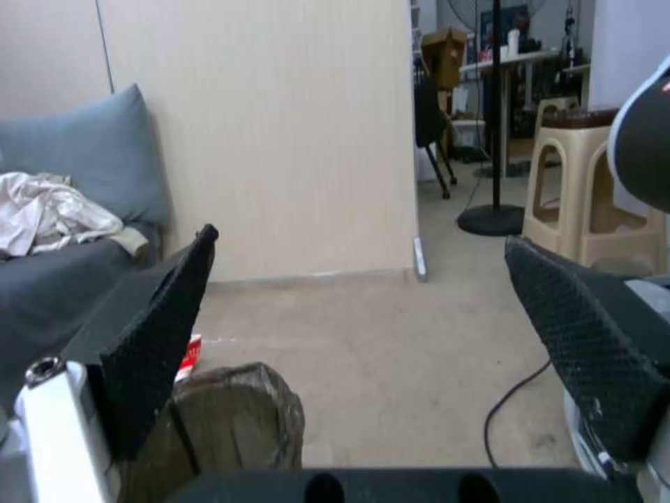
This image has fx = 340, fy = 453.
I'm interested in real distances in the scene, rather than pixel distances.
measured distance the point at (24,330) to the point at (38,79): 1035 millimeters
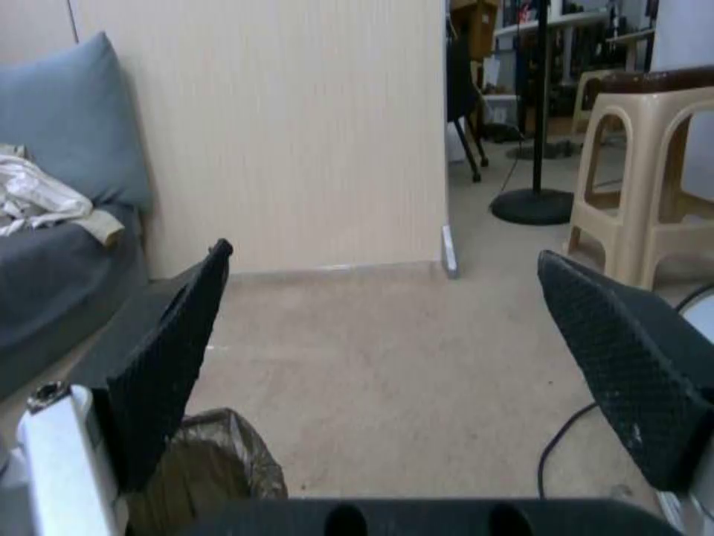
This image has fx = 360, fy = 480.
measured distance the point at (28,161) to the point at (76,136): 147 millimeters
